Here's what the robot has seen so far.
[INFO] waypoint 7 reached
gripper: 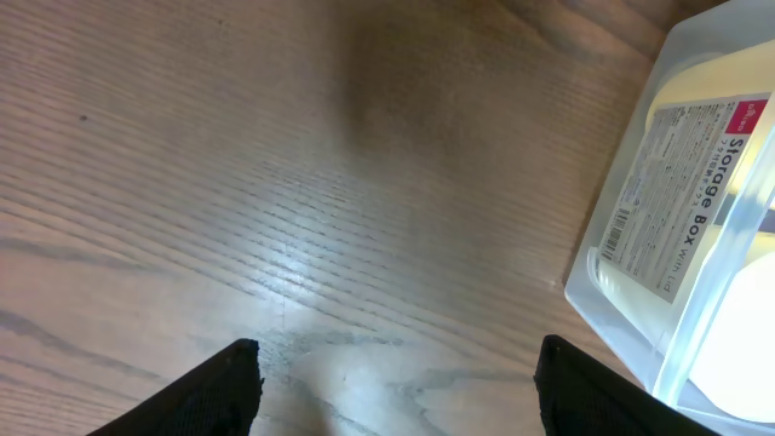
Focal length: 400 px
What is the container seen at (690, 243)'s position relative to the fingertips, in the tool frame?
110 mm right / 2 mm up / 54 mm forward.
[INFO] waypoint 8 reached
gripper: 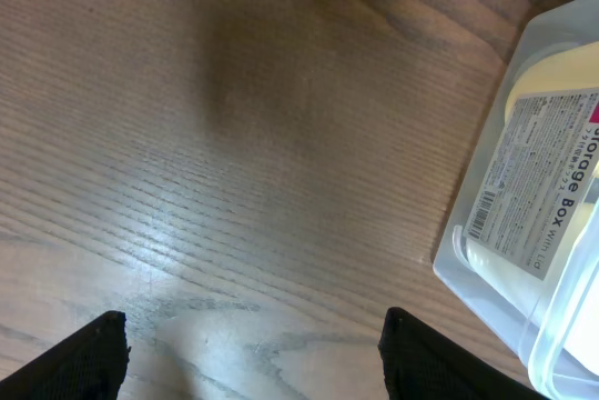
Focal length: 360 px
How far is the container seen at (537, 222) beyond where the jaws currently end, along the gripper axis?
71 mm.
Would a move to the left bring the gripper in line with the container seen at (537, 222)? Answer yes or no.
No.
